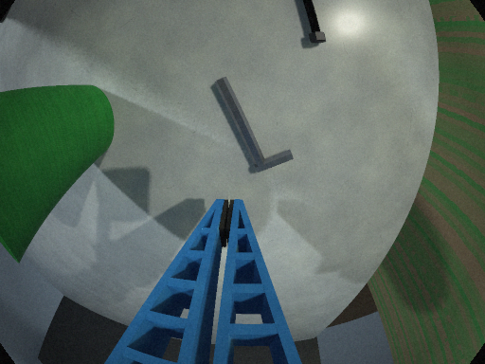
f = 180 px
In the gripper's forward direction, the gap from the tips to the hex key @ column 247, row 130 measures 0.03 meters.
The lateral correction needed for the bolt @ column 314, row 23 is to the right.
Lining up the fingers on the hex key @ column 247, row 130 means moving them 0.01 meters right and 0.03 meters up.
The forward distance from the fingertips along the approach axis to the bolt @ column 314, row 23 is 0.03 meters.
